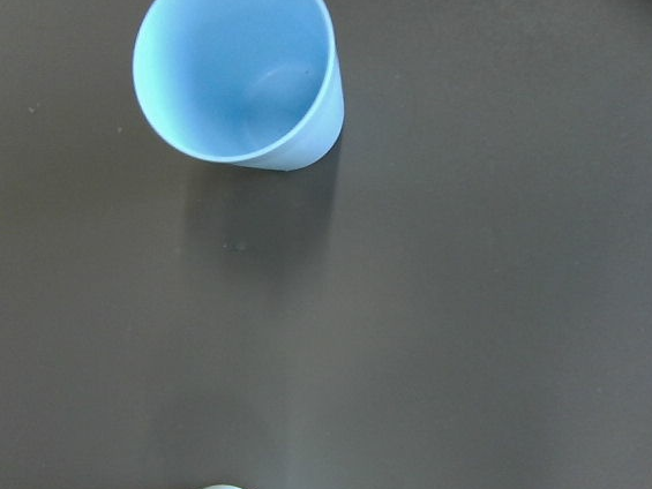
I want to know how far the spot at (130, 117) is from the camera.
About 0.292 m from the camera.
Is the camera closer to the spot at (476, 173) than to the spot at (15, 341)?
Yes
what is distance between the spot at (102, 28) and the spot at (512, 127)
Looks like 0.229 m.
